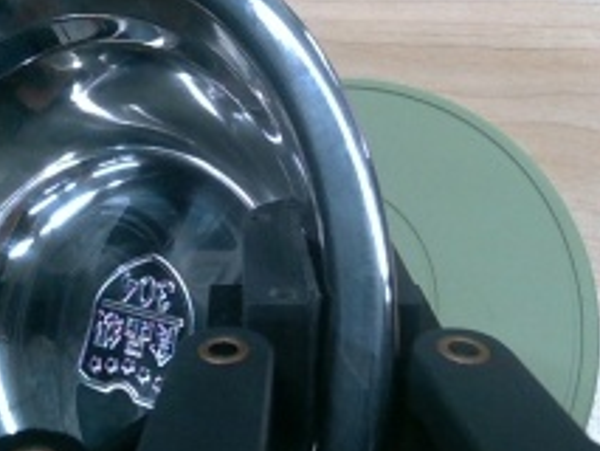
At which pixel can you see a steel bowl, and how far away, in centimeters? (x=7, y=272), 17 centimeters
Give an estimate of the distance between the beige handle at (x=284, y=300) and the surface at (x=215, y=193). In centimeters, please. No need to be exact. I don't see any beige handle in this image.
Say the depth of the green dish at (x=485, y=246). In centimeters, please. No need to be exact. The camera is 17 centimeters from the green dish at (x=485, y=246).
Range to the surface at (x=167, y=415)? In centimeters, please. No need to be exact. 6 centimeters or so.
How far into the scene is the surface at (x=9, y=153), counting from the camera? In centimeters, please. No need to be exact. I'd estimate 17 centimeters.
